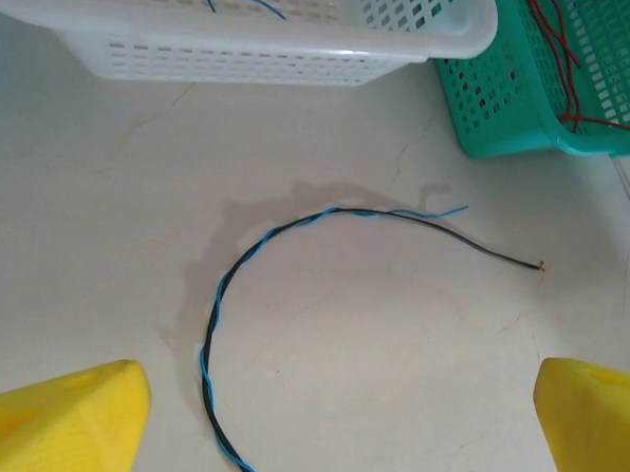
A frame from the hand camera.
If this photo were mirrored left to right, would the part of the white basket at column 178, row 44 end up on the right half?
yes

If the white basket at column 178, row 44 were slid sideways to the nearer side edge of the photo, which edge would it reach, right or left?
left

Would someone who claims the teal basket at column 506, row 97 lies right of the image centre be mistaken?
no

